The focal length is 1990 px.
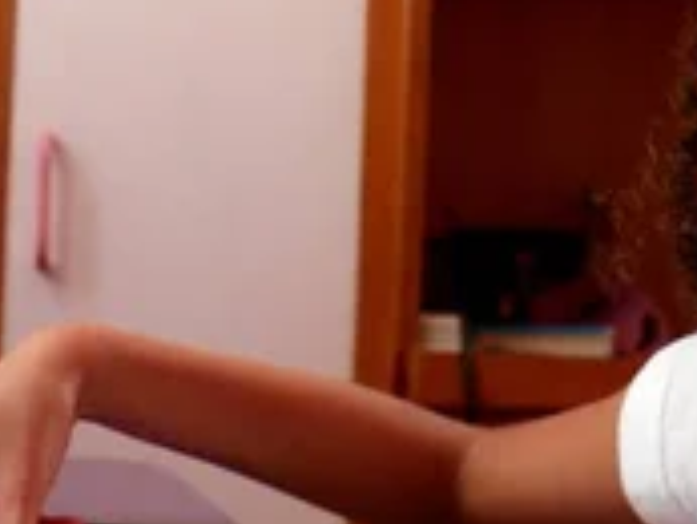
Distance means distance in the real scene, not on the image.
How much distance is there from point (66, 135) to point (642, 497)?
90 cm

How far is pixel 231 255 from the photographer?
1766 millimetres

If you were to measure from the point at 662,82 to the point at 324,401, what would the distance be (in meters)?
1.32

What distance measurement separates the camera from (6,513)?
0.83m

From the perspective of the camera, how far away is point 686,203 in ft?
3.24

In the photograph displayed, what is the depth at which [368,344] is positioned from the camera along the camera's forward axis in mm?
1781

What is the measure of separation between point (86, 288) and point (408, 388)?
298mm

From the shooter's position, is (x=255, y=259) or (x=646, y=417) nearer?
(x=646, y=417)

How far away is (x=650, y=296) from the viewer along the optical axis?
82.0 inches

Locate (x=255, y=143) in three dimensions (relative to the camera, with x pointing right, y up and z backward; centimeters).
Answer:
(-8, 11, -177)

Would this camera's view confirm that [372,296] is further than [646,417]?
Yes

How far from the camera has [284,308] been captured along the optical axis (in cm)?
177

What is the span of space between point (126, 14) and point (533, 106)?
24.7 inches

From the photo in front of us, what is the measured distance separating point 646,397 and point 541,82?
4.27 ft

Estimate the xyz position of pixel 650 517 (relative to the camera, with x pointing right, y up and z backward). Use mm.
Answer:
(141, -120, -957)

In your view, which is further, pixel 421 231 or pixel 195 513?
pixel 421 231

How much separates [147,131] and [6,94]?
13cm

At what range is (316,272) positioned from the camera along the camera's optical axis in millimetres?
1781

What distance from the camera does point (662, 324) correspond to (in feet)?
6.69

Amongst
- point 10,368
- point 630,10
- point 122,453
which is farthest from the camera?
point 630,10

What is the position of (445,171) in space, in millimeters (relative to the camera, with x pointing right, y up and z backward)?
(106, 100, -2206)

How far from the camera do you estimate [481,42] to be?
2.21 m

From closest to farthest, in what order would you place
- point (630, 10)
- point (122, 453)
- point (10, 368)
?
point (10, 368)
point (122, 453)
point (630, 10)
